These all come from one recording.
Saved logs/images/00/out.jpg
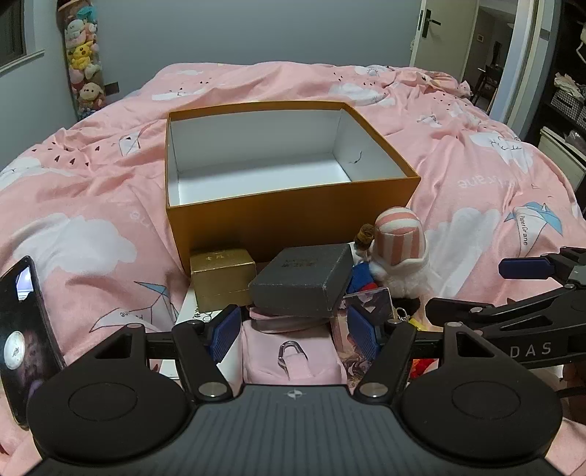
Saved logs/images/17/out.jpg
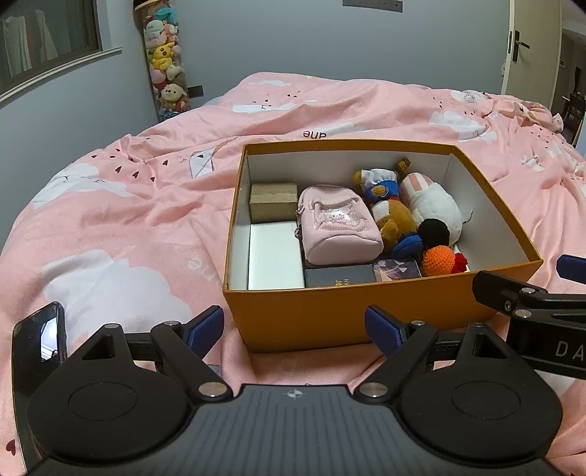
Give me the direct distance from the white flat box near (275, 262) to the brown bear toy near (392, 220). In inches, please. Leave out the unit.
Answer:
5.6
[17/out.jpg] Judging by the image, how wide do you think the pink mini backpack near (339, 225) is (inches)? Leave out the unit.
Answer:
3.5
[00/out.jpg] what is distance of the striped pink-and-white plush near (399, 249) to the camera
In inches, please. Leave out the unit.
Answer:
10.6
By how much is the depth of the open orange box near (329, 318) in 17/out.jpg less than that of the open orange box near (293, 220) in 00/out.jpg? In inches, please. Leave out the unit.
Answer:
3.2
